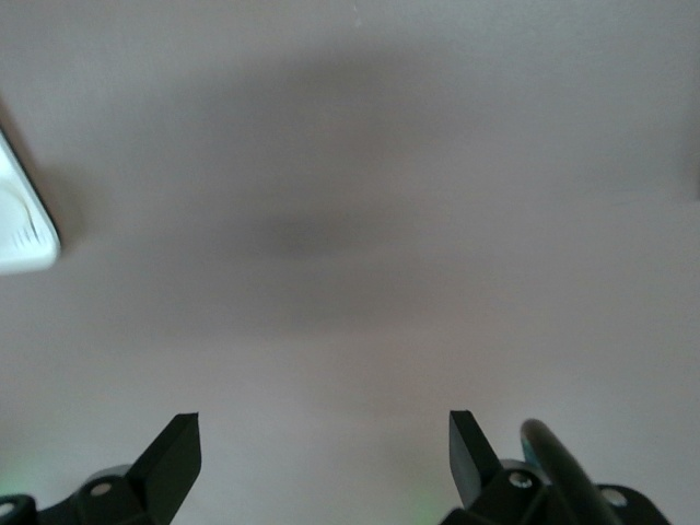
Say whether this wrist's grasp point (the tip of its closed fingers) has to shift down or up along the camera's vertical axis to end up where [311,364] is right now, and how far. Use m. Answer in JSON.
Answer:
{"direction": "down", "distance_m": 0.049}

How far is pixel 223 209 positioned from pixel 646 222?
0.356m

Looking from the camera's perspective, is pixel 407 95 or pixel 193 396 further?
pixel 193 396

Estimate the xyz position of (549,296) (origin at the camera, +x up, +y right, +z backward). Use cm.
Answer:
(-3.0, 17.8, -38.2)

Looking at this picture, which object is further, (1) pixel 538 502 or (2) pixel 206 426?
(2) pixel 206 426

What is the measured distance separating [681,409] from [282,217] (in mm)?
440

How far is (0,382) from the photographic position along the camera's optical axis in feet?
1.783

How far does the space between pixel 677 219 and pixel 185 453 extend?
0.382 meters

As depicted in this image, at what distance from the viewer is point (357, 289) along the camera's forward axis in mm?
404

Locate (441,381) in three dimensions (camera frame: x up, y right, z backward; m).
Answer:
(-0.124, 0.094, -0.447)

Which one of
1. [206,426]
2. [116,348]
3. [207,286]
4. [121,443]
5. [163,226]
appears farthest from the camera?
[121,443]

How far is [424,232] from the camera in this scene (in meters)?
0.367

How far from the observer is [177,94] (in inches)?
13.25

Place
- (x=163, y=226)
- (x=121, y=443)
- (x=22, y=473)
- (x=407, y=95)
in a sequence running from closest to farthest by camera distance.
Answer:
(x=407, y=95) < (x=163, y=226) < (x=121, y=443) < (x=22, y=473)

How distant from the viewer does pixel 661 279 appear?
36.0 cm

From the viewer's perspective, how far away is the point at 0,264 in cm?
43.7

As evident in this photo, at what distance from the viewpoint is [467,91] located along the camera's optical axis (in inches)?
12.15

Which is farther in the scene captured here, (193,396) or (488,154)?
(193,396)

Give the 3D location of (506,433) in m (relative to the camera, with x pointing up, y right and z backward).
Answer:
(-0.190, 0.173, -0.472)

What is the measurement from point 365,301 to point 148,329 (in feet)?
0.811

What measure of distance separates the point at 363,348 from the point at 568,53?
1.013 feet

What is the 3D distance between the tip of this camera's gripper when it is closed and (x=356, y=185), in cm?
22.9

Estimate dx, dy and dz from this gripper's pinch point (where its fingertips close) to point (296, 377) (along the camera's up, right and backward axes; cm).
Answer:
(-6.7, -5.1, -30.8)

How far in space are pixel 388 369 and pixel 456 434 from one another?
318 mm

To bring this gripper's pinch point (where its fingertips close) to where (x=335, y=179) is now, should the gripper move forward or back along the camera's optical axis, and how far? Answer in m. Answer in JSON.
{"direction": "forward", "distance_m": 0.191}

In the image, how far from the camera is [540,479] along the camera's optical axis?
10.0cm

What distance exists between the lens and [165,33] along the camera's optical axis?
316 millimetres
